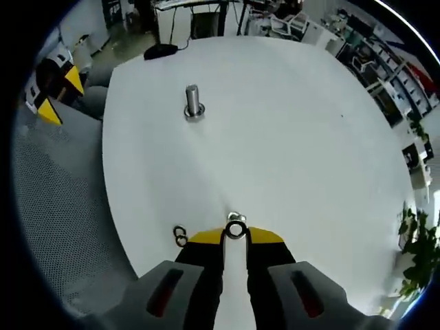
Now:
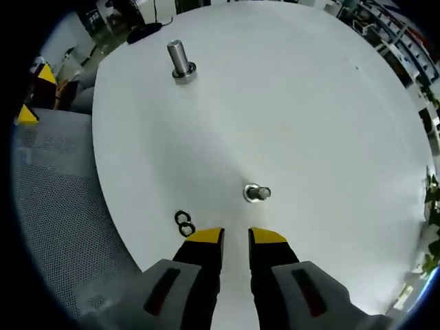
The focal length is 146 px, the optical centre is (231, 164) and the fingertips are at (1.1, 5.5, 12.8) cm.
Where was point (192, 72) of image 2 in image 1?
[201, 114]
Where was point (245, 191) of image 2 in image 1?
[228, 217]
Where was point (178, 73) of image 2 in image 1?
[189, 113]
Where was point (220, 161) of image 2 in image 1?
[213, 191]
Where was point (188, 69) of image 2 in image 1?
[198, 110]
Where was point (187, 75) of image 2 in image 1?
[196, 116]
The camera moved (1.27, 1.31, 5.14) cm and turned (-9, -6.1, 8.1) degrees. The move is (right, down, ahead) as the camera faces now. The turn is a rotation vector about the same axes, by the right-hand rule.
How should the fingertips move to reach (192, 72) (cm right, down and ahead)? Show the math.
Match in image 1: (201, 114)
Lens distortion: too large to triangulate
Estimated depth ≈ 16.3 cm
Right of the camera ≈ -5.3 cm
Down from the camera ≈ -12.3 cm
From the fingertips = (right, down, depth) − fingertips = (-5.3, -12.3, 16.3) − (1.1, 5.5, 12.8) = (-6.4, -17.8, 3.5) cm
Between the fingers? no
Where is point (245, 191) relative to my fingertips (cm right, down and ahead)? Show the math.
Match in image 1: (228, 217)
Lens distortion: small
Without the rotation = (228, 217) rotated by (9, 6.1, -8.1) degrees = (249, 191)
Shift in x = 249 − 245 = 4 px, too small to triangulate
Estimated depth ≈ 14.7 cm
Right of the camera = (x − centre x) × depth / focal length = (245 − 231) × 14.7 / 146 = 1.4 cm
Down from the camera = (y − centre y) × depth / focal length = (191 − 164) × 14.7 / 146 = 2.7 cm
From the fingertips = (right, down, depth) − fingertips = (1.4, 2.7, 14.7) − (1.1, 5.5, 12.8) = (0.3, -2.8, 1.9) cm
Between the fingers? no
